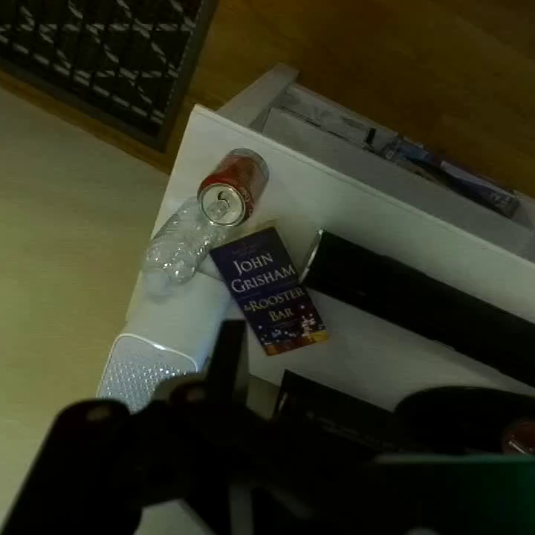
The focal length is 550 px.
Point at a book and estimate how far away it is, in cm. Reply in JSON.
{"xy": [253, 261], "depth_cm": 75.6}
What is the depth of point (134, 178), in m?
1.575
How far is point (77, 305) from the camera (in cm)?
128.6
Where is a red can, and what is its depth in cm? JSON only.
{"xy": [233, 186], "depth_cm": 61.0}
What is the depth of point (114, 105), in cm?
139.4
